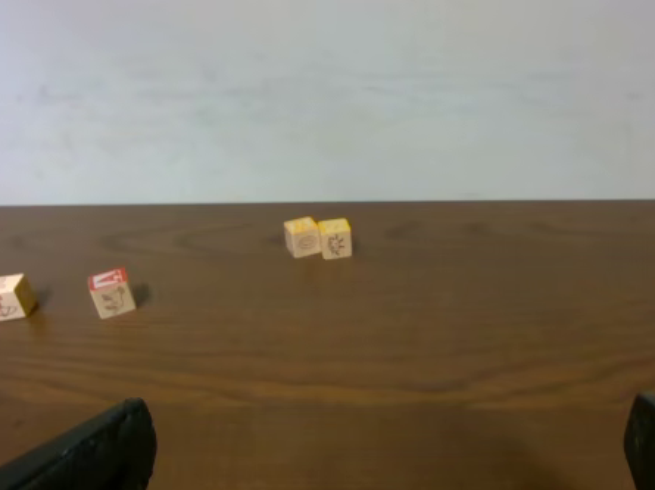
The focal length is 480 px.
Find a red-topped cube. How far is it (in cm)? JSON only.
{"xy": [111, 292], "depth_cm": 40.9}
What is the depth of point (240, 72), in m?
0.54
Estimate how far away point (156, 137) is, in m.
0.58
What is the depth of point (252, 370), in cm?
35.6
